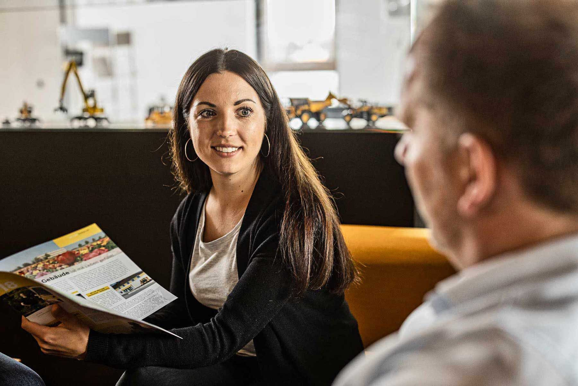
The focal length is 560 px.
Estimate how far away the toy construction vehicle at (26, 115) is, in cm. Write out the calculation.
Endpoints: (18, 109), (38, 122)
Real size ~ 9.8 cm
Apparent size = sqrt((38 - 18)**2 + (122 - 109)**2) = 24 px
Distance = focal length * real size / apparent size = 560 * 9.8 / 24 = 228.7 cm
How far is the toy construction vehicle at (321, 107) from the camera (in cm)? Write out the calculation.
Endpoints: (288, 115), (350, 105)
Real size ~ 21.7 cm
Apparent size = sqrt((350 - 288)**2 + (115 - 105)**2) = 63 px
Distance = focal length * real size / apparent size = 560 * 21.7 / 63 = 192.9 cm
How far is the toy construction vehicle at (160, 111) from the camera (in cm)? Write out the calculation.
Endpoints: (161, 97), (161, 126)
Real size ~ 11.5 cm
Apparent size = 126 - 97 = 29 px
Distance = focal length * real size / apparent size = 560 * 11.5 / 29 = 222.1 cm
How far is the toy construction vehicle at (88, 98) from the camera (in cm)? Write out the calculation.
Endpoints: (69, 60), (109, 123)
Real size ~ 31.2 cm
Apparent size = sqrt((109 - 69)**2 + (123 - 60)**2) = 75 px
Distance = focal length * real size / apparent size = 560 * 31.2 / 75 = 233.0 cm
